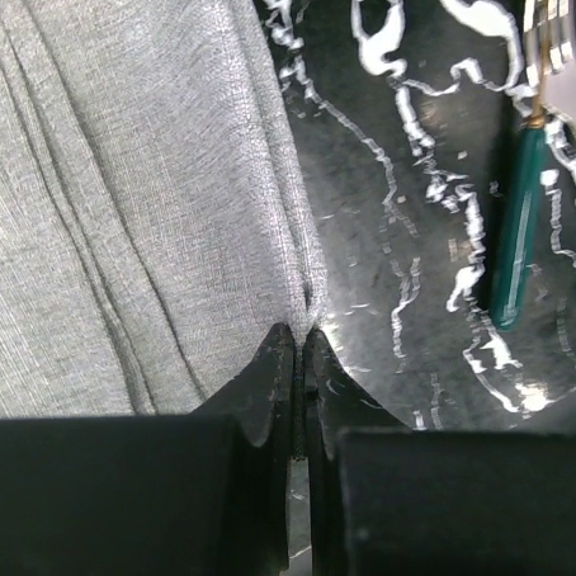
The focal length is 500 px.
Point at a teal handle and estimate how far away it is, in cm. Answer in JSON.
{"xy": [524, 194], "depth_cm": 20.0}
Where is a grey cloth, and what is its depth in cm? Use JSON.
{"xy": [109, 234], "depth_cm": 17.1}
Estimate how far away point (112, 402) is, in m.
0.18
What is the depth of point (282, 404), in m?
0.09
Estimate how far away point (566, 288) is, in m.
0.23
